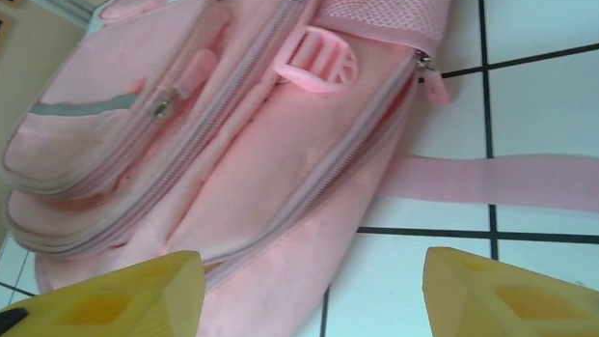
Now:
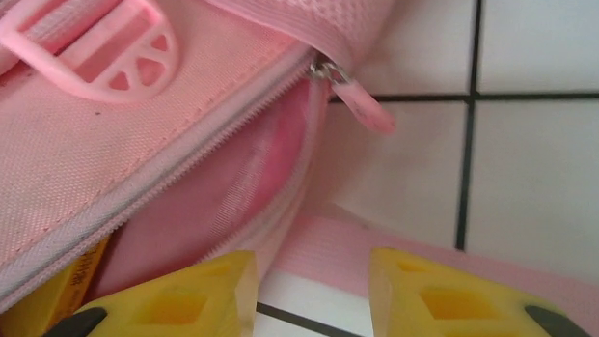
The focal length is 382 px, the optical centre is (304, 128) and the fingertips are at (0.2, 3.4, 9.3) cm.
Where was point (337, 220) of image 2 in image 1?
[414, 158]
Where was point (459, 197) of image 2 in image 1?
[485, 130]
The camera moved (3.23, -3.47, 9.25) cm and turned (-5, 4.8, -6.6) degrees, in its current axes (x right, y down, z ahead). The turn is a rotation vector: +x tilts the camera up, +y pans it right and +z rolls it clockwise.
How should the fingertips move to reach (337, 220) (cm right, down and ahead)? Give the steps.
Match in image 1: (414, 158)
Lens distortion: small
Without the rotation = (414, 158) rotated by (5, -4.8, 6.6) degrees = (378, 135)
Disparity in y = 135 - 220 = -85 px
Pixels from centre = 135 - 128 = 7 px
Depth = (focal length · move down - pixels from centre · move ahead) / disparity = (382 · (-3.47) - 7 · 9.25) / (-85) = (-1325.54 - 64.75) / (-85) = -1390.29 / (-85) = 16.4 cm
Right of the camera = (x - centre x) · depth / focal length = (337 - 304) · 16.4 / 382 = 1.4 cm
Down from the camera = (y - centre y) · depth / focal length = (220 - 128) · 16.4 / 382 = 3.9 cm
From the fingertips = (right, down, depth) - fingertips = (1.4, 3.9, 16.4) - (0.2, 3.4, 9.3) = (1.2, 0.5, 7.1) cm
Would closing now pinch that exact spot? no
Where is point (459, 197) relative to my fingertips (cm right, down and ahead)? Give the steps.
Match in image 1: (485, 130)
Lens distortion: small
Without the rotation = (485, 130) rotated by (5, -4.8, 6.6) degrees = (448, 115)
Disparity in y = 115 - 197 = -82 px
Pixels from centre = 115 - 128 = -13 px
Depth = (focal length · move down - pixels from centre · move ahead) / disparity = (382 · (-3.47) - (-13) · 9.25) / (-82) = (-1325.54 - (-120.25)) / (-82) = -1205.29 / (-82) = 14.7 cm
Right of the camera = (x - centre x) · depth / focal length = (459 - 304) · 14.7 / 382 = 6.0 cm
Down from the camera = (y - centre y) · depth / focal length = (197 - 128) · 14.7 / 382 = 2.7 cm
From the fingertips = (right, down, depth) - fingertips = (6.0, 2.7, 14.7) - (0.2, 3.4, 9.3) = (5.8, -0.7, 5.4) cm
Would closing now pinch that exact spot? no
